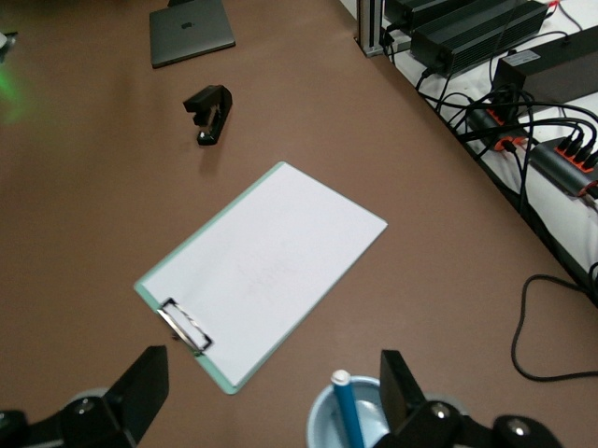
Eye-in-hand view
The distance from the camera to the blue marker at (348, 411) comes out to 30.6 centimetres.
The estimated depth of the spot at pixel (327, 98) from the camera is 71.3 centimetres.
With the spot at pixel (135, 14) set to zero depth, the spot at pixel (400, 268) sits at -60.8 centimetres.
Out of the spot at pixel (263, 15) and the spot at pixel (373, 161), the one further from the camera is the spot at pixel (263, 15).
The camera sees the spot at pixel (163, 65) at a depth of 87.7 centimetres.
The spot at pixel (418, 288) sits 45.8 centimetres from the camera.
